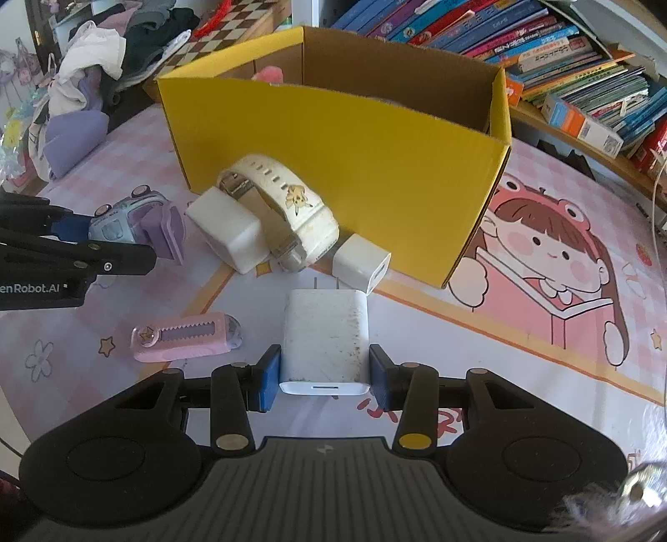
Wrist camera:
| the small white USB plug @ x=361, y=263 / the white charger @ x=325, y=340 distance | 3 inches |
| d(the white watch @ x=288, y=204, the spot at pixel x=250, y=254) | 2 inches |
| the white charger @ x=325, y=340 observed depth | 5 inches |
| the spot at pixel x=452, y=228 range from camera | 6 inches |
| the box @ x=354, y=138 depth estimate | 6 inches |
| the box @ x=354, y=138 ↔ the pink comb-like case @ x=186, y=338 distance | 6 inches |
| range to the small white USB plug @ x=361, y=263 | 8 inches |
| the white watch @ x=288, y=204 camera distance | 7 inches |
